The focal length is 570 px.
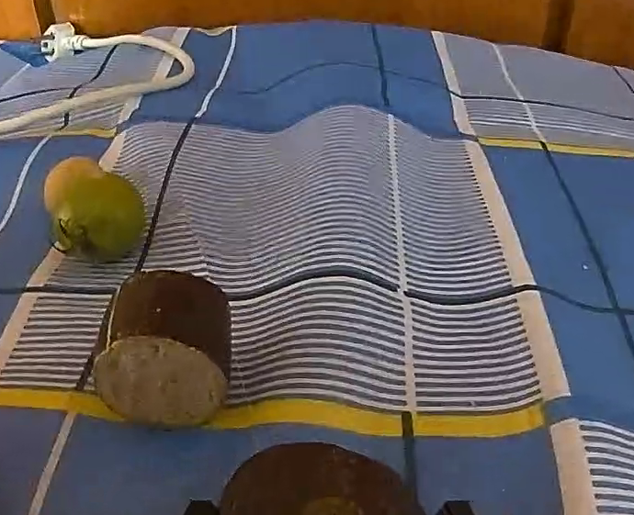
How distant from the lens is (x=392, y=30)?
1.143 feet

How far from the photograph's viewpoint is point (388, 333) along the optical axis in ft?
0.526

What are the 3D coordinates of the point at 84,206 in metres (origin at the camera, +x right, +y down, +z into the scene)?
(-0.079, -0.020, 0.181)

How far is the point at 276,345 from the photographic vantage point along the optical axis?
0.157m

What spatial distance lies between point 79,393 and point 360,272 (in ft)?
0.307

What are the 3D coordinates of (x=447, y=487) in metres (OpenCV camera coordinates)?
(0.031, 0.053, 0.120)

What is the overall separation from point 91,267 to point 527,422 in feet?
0.498

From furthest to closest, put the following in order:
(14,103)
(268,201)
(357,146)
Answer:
1. (14,103)
2. (357,146)
3. (268,201)

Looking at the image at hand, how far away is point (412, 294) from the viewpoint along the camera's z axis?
173 mm

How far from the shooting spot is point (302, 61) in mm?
312

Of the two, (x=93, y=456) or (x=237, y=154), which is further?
(x=237, y=154)

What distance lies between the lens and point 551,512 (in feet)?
0.368

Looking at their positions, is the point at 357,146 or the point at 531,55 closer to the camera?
the point at 357,146

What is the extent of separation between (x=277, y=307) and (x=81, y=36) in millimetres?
320

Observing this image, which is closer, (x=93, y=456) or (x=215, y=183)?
(x=93, y=456)

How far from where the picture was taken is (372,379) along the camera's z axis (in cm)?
14.8

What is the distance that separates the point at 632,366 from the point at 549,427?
0.134ft

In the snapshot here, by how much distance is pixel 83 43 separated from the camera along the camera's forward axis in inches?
14.64

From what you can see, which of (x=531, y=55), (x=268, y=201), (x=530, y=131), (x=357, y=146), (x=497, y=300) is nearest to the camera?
(x=497, y=300)

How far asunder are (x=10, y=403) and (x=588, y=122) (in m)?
0.290

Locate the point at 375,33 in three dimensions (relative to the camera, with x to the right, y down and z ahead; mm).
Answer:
(36, -146, 344)

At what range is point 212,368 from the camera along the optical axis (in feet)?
0.415

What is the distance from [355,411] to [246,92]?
0.658ft
